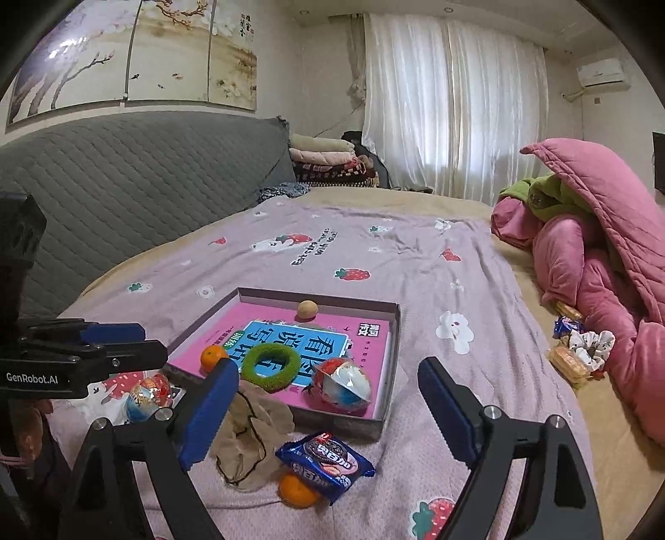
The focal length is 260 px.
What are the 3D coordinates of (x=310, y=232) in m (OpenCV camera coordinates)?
(-0.063, -0.184, 0.795)

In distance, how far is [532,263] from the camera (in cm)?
59.6

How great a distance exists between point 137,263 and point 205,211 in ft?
1.587

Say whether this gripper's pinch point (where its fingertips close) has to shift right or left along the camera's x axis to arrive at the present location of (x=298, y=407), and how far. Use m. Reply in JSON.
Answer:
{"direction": "left", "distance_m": 0.032}

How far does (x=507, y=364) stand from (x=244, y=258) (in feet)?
2.009

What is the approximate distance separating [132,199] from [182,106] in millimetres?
751

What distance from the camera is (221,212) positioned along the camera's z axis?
1132 millimetres

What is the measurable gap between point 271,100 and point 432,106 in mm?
1630

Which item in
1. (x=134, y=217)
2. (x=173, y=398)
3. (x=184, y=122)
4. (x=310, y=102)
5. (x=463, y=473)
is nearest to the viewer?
(x=463, y=473)

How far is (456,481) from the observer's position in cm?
17.1

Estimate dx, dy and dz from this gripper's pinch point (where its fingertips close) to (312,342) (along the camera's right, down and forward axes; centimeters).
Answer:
(-2.7, 3.9, 23.6)

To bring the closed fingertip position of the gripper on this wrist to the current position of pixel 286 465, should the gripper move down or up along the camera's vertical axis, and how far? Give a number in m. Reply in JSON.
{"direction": "down", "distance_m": 0.112}

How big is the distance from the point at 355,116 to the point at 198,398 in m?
2.989

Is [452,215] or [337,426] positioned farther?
[452,215]

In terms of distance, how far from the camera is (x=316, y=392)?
254 mm

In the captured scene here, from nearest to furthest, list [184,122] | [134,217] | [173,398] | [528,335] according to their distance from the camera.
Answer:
[173,398]
[528,335]
[134,217]
[184,122]

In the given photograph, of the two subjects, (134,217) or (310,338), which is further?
(134,217)

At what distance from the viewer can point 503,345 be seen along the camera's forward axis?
0.328 metres

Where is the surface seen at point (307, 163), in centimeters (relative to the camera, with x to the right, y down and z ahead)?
(-18.3, -101.4, 184.8)

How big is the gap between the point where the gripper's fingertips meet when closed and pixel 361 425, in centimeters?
13.0

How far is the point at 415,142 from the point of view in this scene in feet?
7.432

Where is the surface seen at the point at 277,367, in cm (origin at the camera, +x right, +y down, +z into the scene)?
(-7.0, 10.0, 31.9)

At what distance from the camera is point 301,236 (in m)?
0.763

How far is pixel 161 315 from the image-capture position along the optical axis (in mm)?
418

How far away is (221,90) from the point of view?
1.166 meters

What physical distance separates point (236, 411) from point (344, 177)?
1949 mm

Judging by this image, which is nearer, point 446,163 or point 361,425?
point 361,425
